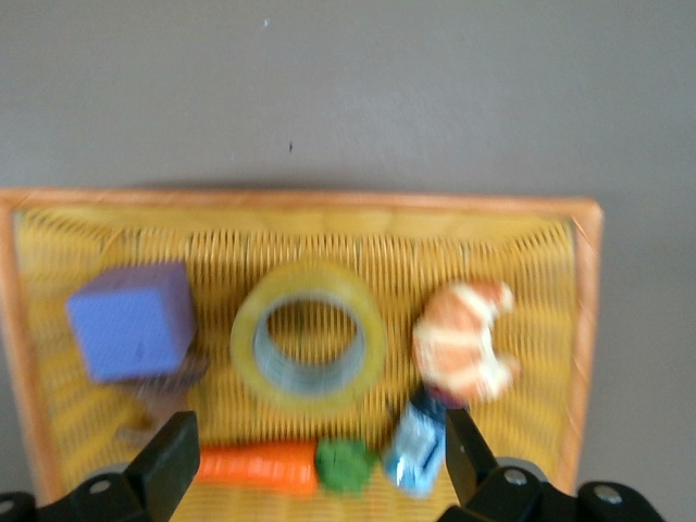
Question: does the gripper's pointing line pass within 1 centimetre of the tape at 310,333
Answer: no

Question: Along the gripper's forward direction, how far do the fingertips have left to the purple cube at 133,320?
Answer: 9.7 centimetres

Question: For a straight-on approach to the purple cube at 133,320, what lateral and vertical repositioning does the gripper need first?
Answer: left by 12.2 centimetres, then up by 1.3 centimetres

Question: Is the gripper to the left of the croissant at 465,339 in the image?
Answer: yes

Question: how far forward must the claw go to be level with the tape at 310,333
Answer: 16.5 centimetres

